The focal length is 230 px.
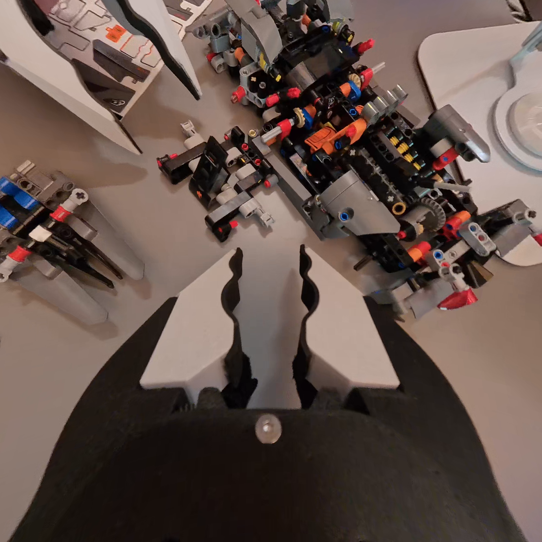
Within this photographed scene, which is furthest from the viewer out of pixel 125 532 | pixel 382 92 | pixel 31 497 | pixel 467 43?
pixel 467 43

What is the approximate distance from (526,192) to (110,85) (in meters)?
0.36

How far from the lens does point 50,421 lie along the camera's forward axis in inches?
5.66

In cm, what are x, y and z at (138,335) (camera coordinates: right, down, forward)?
(-4.4, 2.1, 7.5)

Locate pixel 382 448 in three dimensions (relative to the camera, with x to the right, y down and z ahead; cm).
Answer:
(2.3, 3.6, 4.7)

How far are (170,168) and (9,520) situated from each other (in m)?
0.24

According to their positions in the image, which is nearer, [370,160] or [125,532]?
[125,532]

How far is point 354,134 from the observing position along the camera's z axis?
141 mm

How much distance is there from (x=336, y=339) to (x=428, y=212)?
14.3 cm

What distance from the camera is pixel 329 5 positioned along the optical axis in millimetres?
149

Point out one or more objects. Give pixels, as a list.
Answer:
- chassis (353,144)

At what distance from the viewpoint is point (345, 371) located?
0.07 metres

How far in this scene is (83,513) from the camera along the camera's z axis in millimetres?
38

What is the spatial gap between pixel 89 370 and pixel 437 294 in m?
0.23

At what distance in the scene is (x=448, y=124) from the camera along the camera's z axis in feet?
0.49

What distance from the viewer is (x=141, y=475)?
43 mm

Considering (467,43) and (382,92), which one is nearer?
(382,92)

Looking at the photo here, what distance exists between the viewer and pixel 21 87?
17.7 centimetres
